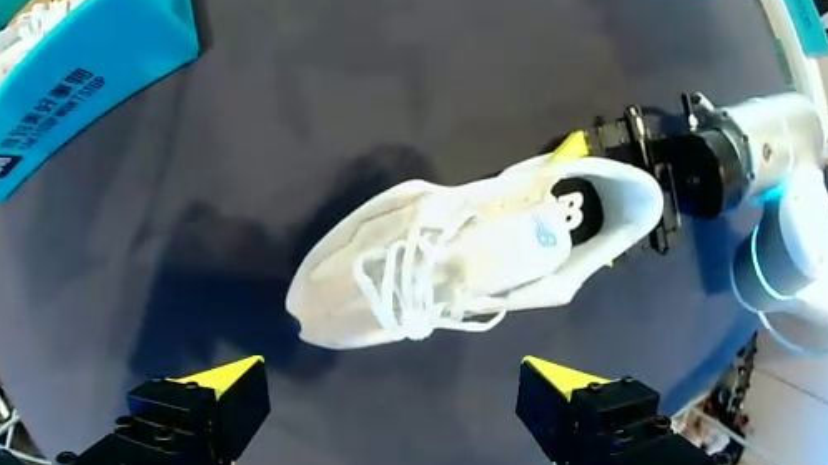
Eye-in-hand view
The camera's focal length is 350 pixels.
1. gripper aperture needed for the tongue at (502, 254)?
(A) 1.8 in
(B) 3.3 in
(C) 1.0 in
A
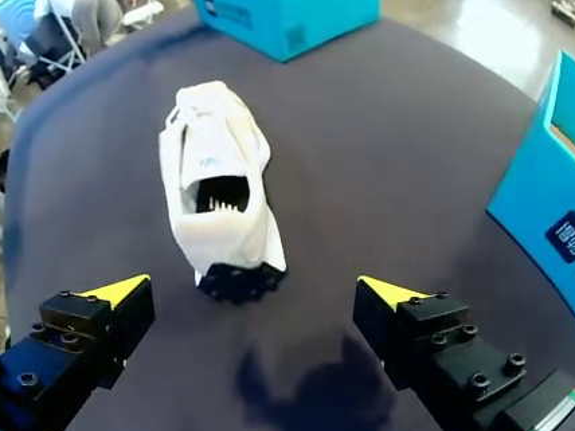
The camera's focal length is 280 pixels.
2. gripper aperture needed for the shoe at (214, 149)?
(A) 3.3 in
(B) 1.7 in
A
